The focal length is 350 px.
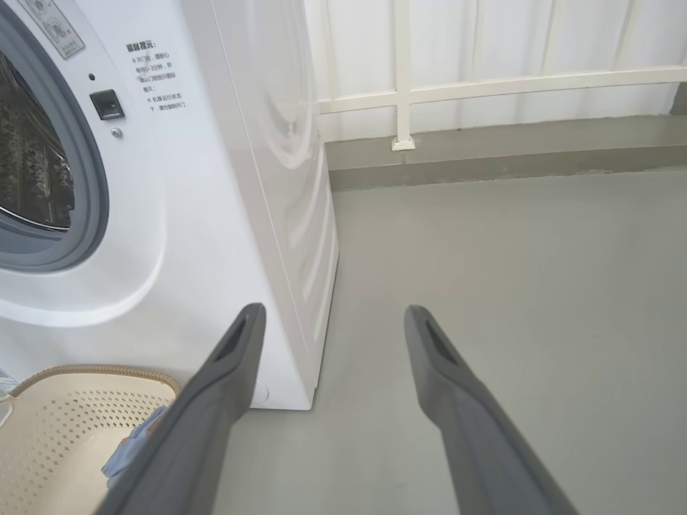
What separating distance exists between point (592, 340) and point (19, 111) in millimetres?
974

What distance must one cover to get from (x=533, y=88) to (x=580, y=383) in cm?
80.9

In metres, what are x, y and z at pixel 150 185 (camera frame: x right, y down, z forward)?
(-0.173, -0.064, 0.305)

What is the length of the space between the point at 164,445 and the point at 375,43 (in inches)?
43.47

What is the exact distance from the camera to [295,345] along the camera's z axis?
0.436 meters

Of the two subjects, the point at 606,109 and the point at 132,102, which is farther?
the point at 606,109

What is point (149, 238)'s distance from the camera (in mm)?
342

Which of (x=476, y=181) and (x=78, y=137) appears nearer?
(x=78, y=137)

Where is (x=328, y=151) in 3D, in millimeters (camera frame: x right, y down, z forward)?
(-48, -336, 1121)

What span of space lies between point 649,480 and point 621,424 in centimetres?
6.8

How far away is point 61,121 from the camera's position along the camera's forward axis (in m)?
0.274

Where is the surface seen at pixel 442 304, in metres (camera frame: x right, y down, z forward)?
(0.181, 0.087, 0.662)

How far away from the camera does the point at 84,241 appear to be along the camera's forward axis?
355mm

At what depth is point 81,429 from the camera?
0.514 metres

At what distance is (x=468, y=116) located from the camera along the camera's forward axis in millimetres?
1128

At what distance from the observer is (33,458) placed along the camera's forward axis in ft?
1.494

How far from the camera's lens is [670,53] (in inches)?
35.64

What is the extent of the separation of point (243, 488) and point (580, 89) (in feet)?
4.224

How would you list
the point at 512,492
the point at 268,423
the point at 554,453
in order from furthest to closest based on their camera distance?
the point at 268,423
the point at 554,453
the point at 512,492

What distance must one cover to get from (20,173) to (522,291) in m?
0.851

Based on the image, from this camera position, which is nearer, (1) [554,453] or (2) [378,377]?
(1) [554,453]

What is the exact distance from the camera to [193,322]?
0.399 metres

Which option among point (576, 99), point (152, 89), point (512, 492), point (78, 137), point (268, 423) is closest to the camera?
point (512, 492)
